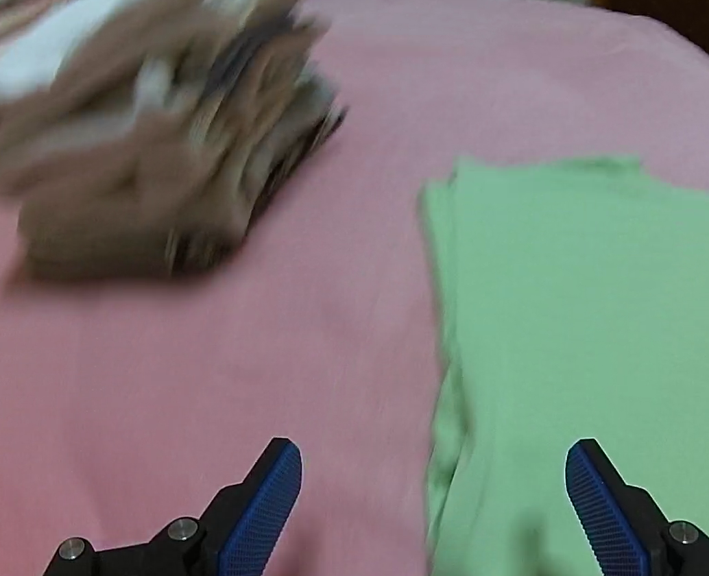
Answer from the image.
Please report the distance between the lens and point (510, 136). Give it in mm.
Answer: Roughly 317 millimeters.
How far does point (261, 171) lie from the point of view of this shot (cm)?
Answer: Roughly 27.8 centimeters.
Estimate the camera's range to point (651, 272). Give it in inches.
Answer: Roughly 7.8 inches.
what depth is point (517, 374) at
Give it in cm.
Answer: Roughly 16.6 centimeters.
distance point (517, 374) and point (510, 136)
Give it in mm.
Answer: Roughly 230 millimeters.
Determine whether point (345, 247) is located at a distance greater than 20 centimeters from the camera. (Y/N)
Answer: Y.
